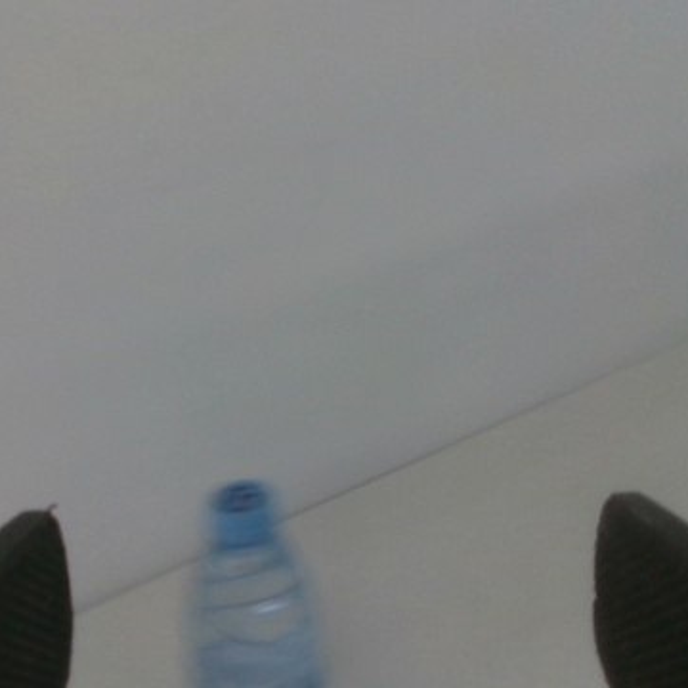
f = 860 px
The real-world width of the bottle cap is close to 0.027 metres.
